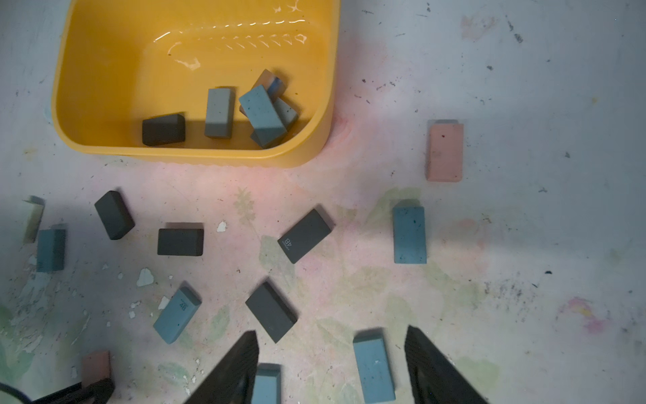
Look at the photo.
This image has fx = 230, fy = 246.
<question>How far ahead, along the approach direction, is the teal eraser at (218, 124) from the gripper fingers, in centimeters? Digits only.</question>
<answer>17.1</answer>
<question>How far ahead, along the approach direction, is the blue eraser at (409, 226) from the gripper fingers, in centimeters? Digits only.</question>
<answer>10.0</answer>
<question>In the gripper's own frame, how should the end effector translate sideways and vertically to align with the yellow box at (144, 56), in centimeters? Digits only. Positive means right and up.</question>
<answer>(-20.5, 11.6)</answer>
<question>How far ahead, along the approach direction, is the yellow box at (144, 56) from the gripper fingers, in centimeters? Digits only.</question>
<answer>23.3</answer>
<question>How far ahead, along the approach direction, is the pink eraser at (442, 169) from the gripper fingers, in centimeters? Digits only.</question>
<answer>12.0</answer>
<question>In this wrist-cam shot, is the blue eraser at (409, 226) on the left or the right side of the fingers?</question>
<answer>right</answer>
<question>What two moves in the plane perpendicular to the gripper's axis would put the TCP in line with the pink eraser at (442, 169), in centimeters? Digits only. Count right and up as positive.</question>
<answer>(9.6, 3.1)</answer>
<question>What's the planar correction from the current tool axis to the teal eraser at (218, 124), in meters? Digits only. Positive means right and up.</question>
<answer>(-0.107, 0.057)</answer>
